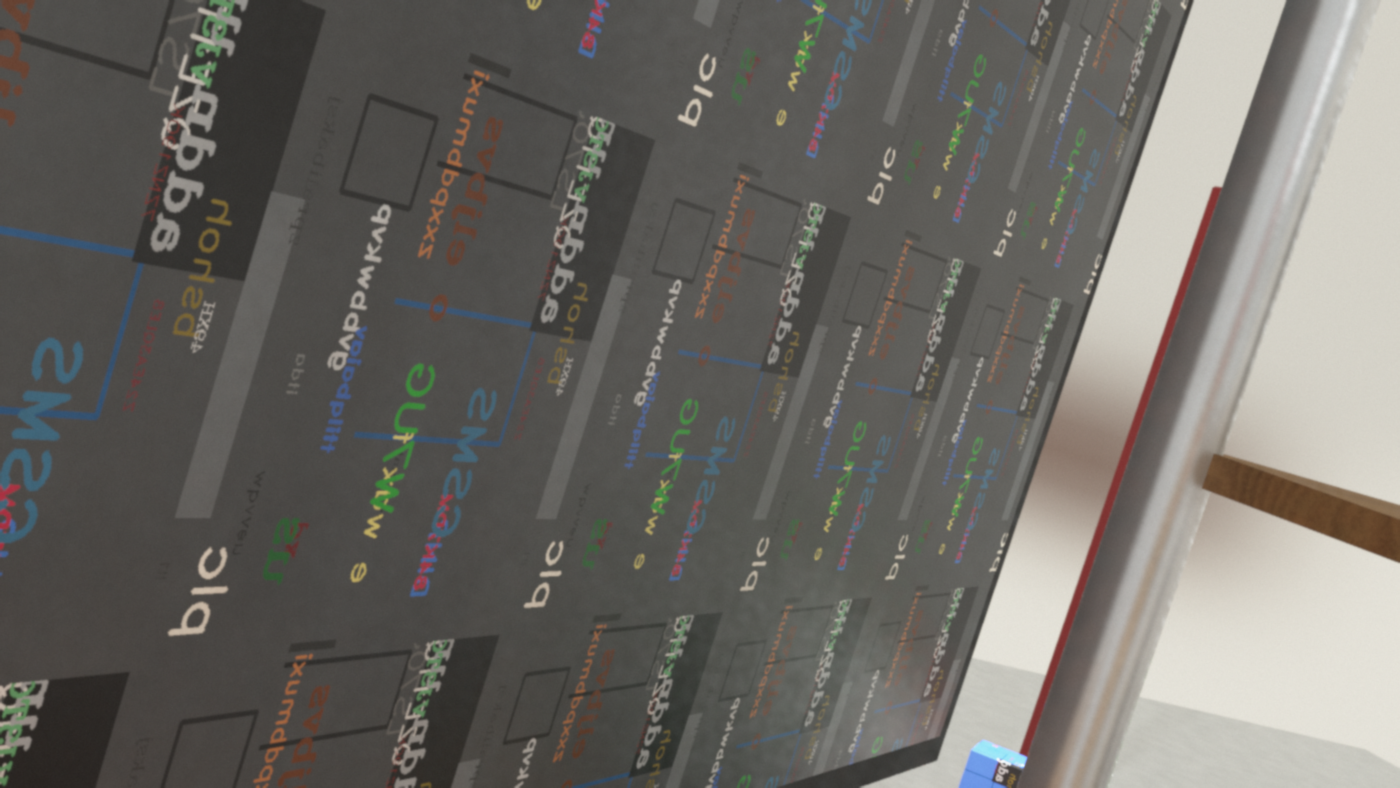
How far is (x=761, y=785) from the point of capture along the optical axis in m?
0.546

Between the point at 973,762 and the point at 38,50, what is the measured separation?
28.50 inches

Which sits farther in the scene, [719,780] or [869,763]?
[869,763]

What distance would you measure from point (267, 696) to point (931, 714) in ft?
1.275

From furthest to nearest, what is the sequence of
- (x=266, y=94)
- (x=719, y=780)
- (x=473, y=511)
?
(x=719, y=780) > (x=473, y=511) > (x=266, y=94)

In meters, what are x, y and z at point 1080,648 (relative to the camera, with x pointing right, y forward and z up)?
(0.086, 0.422, -0.058)

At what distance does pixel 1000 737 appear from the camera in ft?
16.047

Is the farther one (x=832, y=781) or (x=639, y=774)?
(x=832, y=781)

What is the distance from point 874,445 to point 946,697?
0.178 metres

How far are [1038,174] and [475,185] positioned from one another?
0.298m

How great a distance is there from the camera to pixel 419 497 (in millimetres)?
344

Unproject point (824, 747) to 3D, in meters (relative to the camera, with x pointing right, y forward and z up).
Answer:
(0.039, 0.583, -0.111)

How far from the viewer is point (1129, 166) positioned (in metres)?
0.669

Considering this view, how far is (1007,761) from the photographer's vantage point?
2.919ft

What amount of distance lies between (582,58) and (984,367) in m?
0.285

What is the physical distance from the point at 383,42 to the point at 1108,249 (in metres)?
0.434

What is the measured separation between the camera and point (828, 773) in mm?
596

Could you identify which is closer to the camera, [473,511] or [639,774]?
[473,511]

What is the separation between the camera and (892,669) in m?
0.617

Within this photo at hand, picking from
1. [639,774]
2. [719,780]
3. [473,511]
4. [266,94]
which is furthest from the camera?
[719,780]

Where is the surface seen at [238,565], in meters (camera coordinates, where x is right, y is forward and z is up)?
(-0.076, 0.305, -0.028)

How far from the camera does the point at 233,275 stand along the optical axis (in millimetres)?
282

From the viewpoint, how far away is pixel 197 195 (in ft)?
0.887
